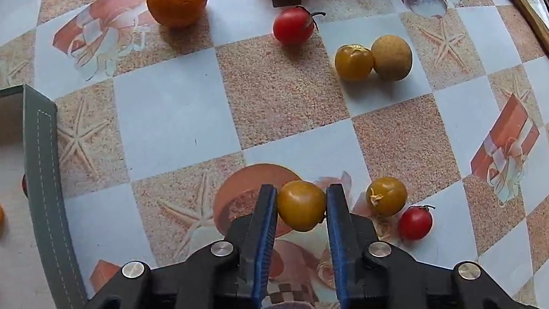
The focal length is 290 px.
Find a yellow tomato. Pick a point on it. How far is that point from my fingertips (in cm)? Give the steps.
Where the fingertips would meet: at (301, 193), depth ≈ 13.1 cm
Yellow tomato: at (300, 205), depth ≈ 11.0 cm
Ahead = object depth - fingertip depth = 11.0 - 13.1 = -2.1 cm
Right of the fingertips ≈ 0.0 cm
Down from the fingertips ≈ -0.1 cm
Straight-line distance = sqrt(ahead^2 + right^2 + down^2) = sqrt((-2.1)^2 + 0.0^2 + (-0.1)^2) = 2.1 cm
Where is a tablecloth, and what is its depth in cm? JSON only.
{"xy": [252, 97], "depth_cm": 16.1}
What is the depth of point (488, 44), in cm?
21.2
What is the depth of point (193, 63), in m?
0.16
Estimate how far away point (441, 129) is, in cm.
18.2
